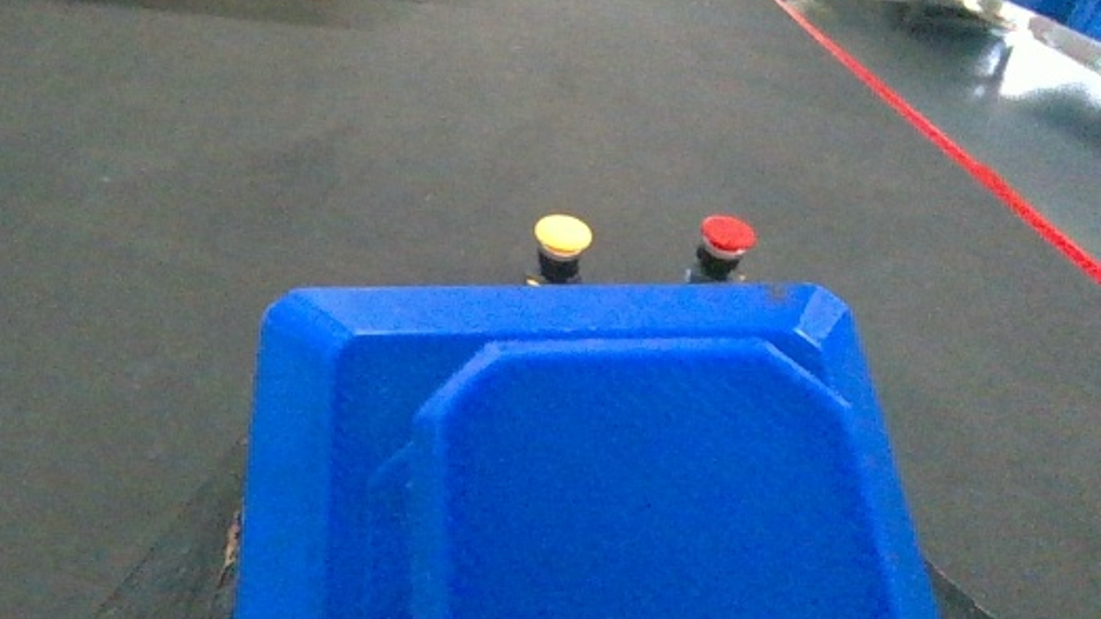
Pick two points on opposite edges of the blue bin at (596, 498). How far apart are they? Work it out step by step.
Real span ≈ 5.0 cm
Edges: (245, 498), (902, 498)
Span in the image = 902 - 245 = 657 px
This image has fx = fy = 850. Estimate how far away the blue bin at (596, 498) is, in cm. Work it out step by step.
Depth = focal length * real span / span in the image = 850 * 5.0 / 657 = 6.5 cm
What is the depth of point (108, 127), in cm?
82.3
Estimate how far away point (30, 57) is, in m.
0.94
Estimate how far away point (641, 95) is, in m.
1.04
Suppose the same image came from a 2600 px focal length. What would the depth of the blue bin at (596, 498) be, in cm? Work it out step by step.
Depth = focal length * real span / span in the image = 2600 * 5.0 / 657 = 19.8 cm
